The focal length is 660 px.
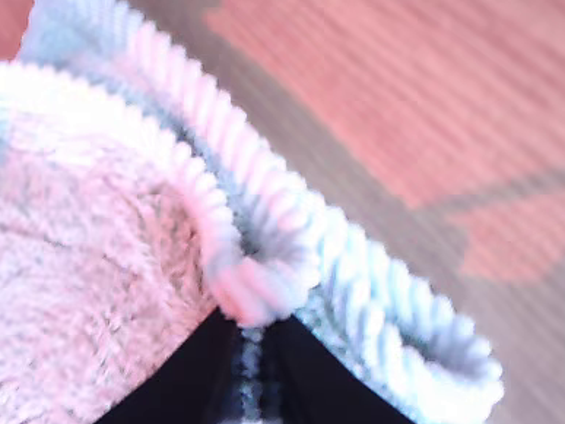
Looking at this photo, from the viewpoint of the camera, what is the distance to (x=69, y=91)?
0.535 ft

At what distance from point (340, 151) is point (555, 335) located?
2.34 inches

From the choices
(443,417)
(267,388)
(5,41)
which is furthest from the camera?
(5,41)

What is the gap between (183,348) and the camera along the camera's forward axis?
10.4cm

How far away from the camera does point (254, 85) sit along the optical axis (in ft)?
0.546

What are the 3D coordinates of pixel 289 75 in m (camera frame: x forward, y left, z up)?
(0.161, -0.002, 0.034)

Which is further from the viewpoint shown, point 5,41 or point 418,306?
point 5,41

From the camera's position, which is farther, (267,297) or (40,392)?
(40,392)

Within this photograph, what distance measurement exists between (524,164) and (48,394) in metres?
0.135

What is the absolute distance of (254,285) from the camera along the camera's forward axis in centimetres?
11.8

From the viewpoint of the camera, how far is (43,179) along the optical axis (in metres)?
0.174

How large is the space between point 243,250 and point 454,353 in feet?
0.163

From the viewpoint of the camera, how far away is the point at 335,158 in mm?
158

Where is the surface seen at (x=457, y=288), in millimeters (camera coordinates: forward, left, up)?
(148, -38, -17)

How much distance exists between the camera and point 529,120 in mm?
137

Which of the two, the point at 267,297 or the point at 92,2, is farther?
the point at 92,2

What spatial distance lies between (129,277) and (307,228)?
2.11 inches

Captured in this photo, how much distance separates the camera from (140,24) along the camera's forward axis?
0.173 meters

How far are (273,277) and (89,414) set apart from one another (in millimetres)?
88

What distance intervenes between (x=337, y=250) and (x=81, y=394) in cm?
8.3

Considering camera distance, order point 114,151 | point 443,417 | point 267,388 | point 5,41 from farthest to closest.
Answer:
point 5,41, point 114,151, point 443,417, point 267,388

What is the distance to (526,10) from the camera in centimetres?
13.5

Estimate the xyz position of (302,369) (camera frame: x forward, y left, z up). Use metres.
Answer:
(0.098, -0.003, -0.023)
